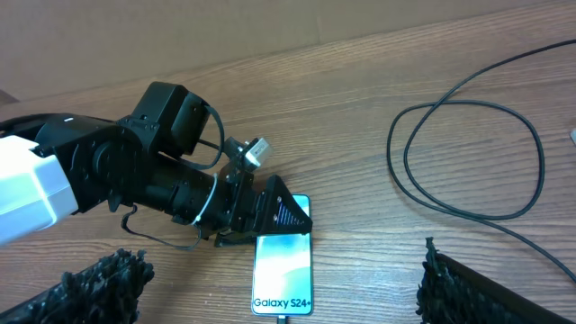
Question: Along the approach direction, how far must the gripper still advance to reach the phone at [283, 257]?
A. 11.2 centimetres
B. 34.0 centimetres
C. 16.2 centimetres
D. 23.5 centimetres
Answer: D

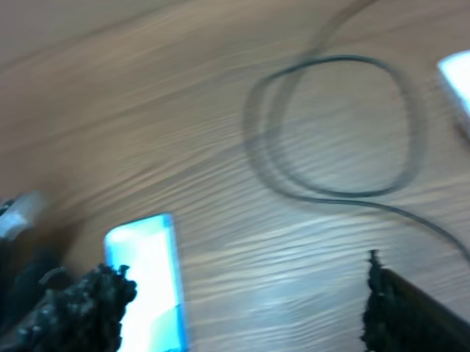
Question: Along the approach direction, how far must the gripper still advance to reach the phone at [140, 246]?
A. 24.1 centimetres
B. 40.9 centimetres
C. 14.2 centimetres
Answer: A

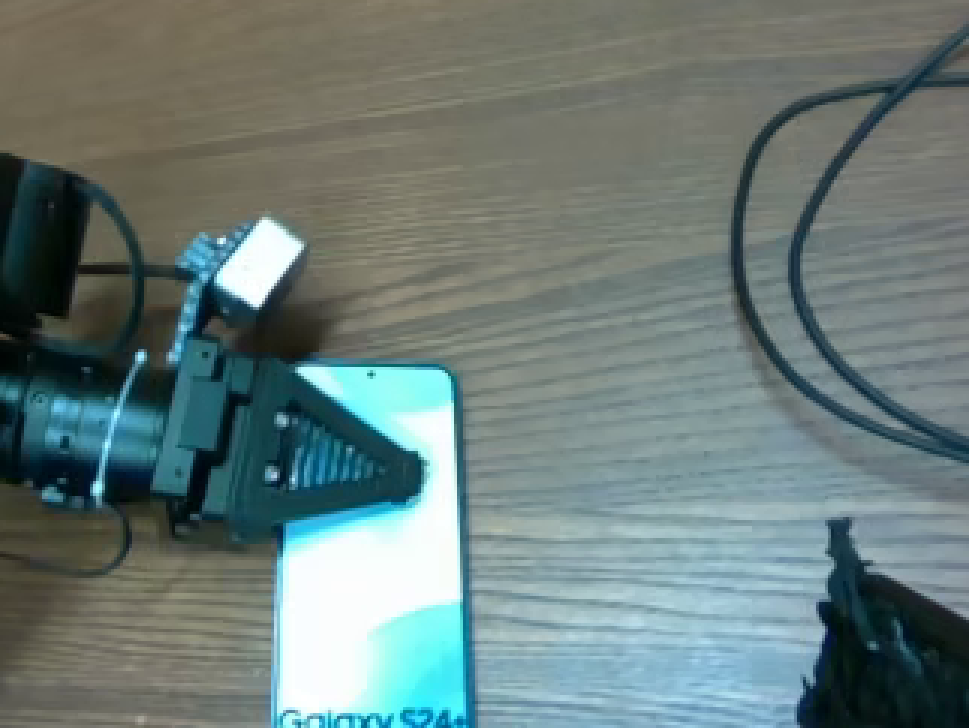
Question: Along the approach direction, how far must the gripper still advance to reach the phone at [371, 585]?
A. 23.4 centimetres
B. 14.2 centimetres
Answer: A

